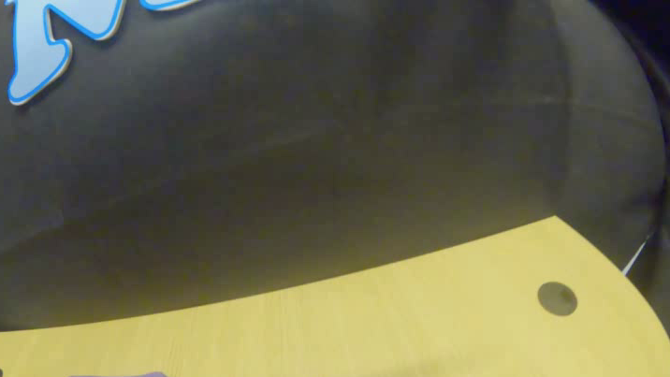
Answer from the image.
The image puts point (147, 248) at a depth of 10.9 in.
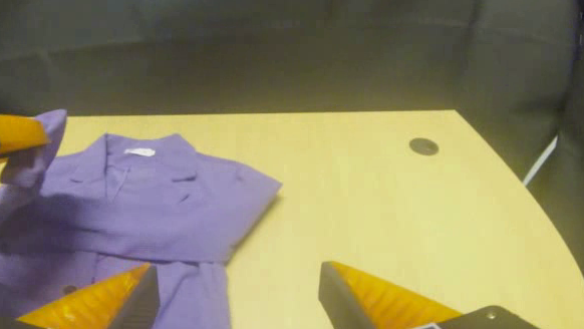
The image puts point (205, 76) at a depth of 23.0 in.
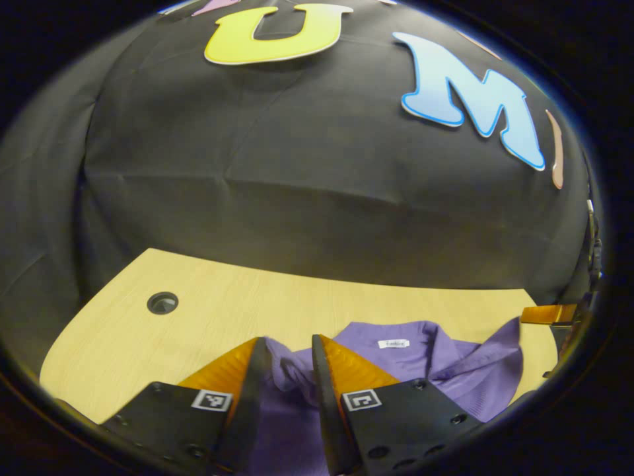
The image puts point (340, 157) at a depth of 13.1 in.
